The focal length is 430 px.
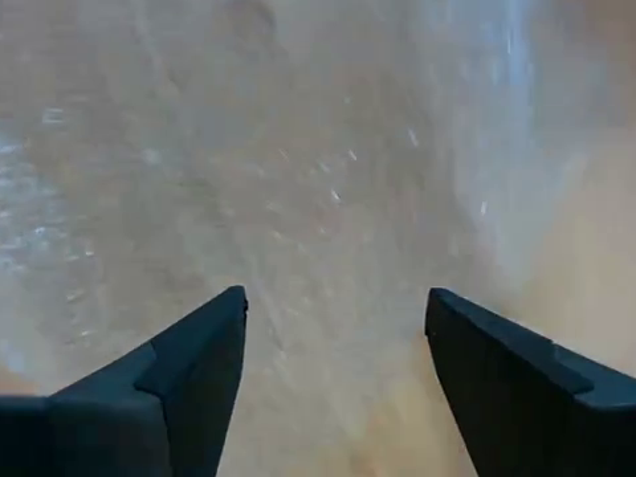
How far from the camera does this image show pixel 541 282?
0.635 feet

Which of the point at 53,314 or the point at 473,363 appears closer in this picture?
the point at 473,363

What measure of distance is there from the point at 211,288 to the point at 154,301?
0.074 ft

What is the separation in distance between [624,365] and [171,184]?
226mm

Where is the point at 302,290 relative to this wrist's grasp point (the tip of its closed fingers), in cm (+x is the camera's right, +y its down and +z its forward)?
(-1.5, 0.2, 6.6)

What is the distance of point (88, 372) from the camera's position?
0.167 meters

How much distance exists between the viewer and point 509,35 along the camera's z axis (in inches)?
6.69

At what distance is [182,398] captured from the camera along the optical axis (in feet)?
0.207

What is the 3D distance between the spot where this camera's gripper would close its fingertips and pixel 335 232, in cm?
6.7

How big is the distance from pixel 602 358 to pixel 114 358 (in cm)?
22.1

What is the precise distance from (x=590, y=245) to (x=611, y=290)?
26 mm

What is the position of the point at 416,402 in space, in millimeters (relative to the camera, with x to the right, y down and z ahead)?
(45, 74, 194)

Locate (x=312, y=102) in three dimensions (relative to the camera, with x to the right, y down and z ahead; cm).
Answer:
(-0.2, -5.1, 16.2)

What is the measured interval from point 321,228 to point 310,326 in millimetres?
41

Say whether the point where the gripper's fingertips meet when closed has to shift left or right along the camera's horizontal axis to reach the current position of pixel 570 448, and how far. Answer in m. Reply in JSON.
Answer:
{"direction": "right", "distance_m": 0.026}

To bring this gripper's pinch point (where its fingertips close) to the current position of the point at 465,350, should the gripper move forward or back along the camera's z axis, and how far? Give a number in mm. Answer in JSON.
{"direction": "back", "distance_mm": 23}

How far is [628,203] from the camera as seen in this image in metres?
0.193

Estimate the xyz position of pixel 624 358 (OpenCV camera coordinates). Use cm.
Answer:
(14.9, 5.8, 20.9)

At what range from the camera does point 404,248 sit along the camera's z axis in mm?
179

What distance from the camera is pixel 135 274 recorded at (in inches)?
6.42

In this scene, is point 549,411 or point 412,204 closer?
point 549,411

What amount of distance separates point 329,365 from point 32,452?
15.6 centimetres

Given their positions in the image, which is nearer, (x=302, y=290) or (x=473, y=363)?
(x=473, y=363)

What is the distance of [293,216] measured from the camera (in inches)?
6.66

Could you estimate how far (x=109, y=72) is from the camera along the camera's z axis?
14.9cm
